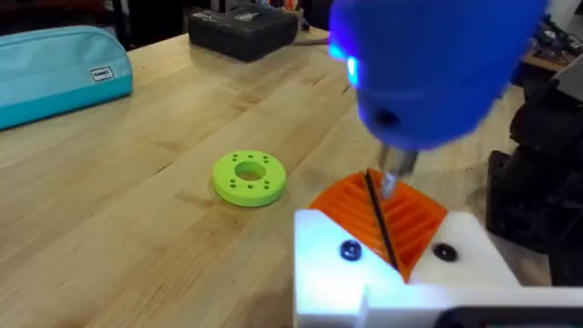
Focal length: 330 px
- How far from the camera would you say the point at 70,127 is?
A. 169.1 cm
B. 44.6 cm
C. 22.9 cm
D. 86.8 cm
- B. 44.6 cm
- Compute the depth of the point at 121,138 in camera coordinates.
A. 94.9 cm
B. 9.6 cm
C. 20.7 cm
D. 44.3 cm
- D. 44.3 cm
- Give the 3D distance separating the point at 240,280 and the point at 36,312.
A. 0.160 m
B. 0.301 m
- A. 0.160 m
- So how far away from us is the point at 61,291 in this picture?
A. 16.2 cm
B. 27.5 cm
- B. 27.5 cm
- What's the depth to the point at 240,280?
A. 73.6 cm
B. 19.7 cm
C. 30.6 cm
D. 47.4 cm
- C. 30.6 cm
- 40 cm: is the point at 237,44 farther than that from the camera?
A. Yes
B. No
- A. Yes
